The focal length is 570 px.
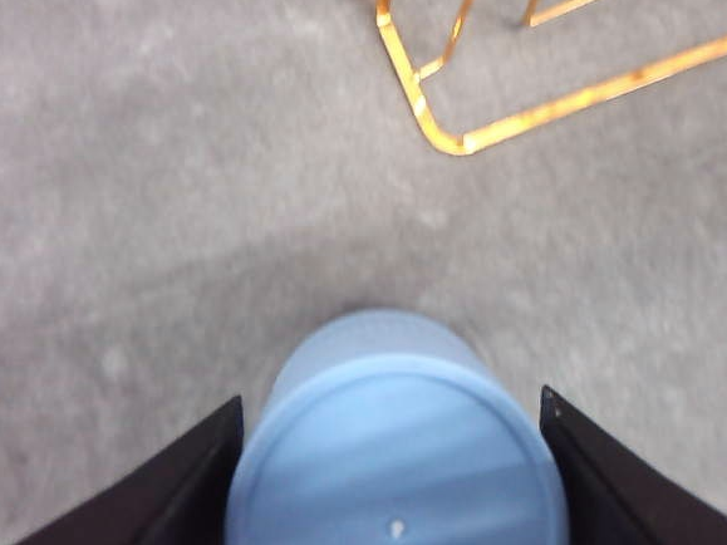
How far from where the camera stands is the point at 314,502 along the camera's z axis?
0.308ft

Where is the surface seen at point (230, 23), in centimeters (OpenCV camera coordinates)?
(-5.2, -9.8, 22.8)

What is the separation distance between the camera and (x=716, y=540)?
7.3 centimetres

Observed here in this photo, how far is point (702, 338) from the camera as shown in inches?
8.41

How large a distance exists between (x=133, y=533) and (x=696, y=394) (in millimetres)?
205

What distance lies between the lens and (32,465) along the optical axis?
203 millimetres

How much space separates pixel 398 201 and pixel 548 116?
7.0 cm

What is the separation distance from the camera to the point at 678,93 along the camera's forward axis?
227mm

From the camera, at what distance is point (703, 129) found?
0.23m

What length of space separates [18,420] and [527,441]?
0.608 ft

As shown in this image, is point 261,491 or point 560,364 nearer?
point 261,491

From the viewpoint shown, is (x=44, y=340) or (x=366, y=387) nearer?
(x=366, y=387)

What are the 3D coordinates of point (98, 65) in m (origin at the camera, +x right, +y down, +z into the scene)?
(-0.101, -0.079, 0.224)

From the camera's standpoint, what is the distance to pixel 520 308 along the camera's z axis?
0.702 feet

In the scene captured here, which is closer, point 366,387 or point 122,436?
point 366,387

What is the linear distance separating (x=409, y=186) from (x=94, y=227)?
11.7 centimetres

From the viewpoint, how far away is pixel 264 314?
21.2cm

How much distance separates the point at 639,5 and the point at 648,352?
14.2 cm

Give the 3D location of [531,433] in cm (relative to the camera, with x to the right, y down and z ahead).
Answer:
(2.8, 2.7, 9.5)

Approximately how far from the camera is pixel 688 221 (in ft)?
0.72

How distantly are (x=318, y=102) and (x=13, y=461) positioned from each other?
16.8 centimetres
